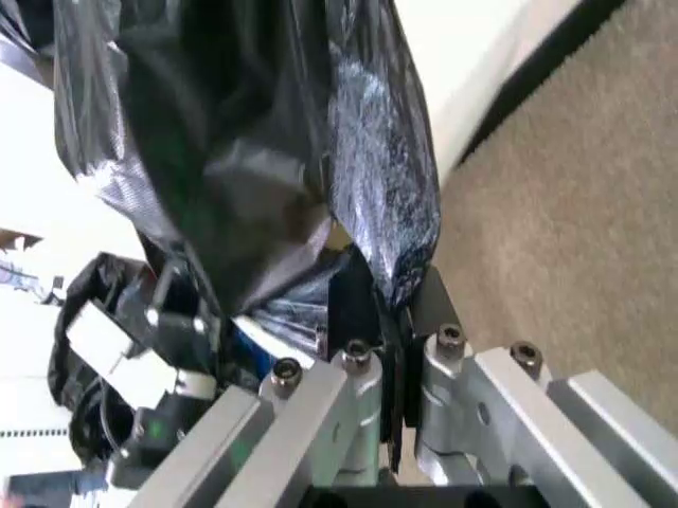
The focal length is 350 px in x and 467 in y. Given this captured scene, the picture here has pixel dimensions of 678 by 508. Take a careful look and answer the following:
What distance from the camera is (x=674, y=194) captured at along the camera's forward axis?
1.319ft

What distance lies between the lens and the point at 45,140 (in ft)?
1.610

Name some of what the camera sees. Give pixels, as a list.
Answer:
- bag (371, 201)
